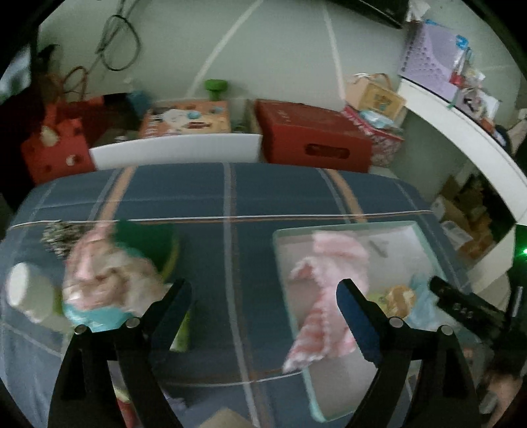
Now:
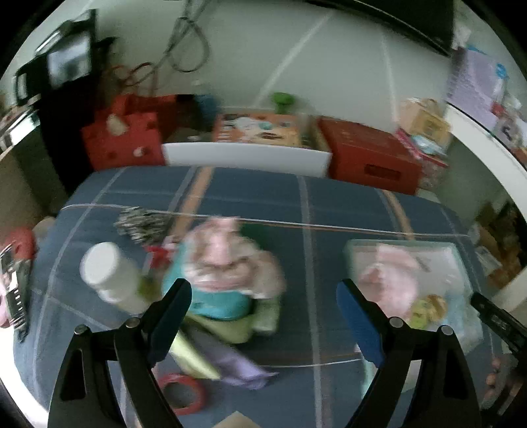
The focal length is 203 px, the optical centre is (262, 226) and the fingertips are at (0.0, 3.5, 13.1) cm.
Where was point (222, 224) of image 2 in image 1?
[96, 232]
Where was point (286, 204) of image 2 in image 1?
[208, 196]
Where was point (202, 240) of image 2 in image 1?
[79, 253]
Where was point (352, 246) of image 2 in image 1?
[277, 237]
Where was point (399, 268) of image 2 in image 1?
[340, 259]
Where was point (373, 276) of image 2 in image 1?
[305, 272]
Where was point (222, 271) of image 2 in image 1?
[94, 287]
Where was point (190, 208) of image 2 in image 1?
[108, 214]
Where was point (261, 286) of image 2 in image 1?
[132, 301]
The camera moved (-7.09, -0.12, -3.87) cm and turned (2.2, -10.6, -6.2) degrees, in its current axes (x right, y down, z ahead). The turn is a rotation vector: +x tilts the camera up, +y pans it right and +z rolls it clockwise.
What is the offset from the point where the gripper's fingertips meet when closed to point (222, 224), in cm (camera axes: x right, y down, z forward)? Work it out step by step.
Same point in image 1: (96, 232)
Lens distortion: too large to triangulate
Depth ~ 18.3 cm
Right of the camera = (x - centre x) * depth / focal length = (222 - 262) * 18.3 / 203 = -3.6 cm
Down from the camera = (y - centre y) * depth / focal length = (224 - 226) * 18.3 / 203 = -0.2 cm
Offset = (right, down, depth) - fingertips = (-3.6, -0.2, 18.3) - (0.0, 3.5, 13.1) = (-3.6, -3.7, 5.2) cm
Is that point where the fingertips would close? no
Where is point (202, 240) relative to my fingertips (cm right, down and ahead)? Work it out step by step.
Same point in image 1: (79, 253)
Lens distortion: too large to triangulate
Depth ~ 17.5 cm
Right of the camera ~ -5.4 cm
Down from the camera ~ 1.3 cm
Offset = (right, down, depth) - fingertips = (-5.4, 1.3, 17.5) - (0.0, 3.5, 13.1) = (-5.4, -2.2, 4.4) cm
Is that point where the fingertips would close? no
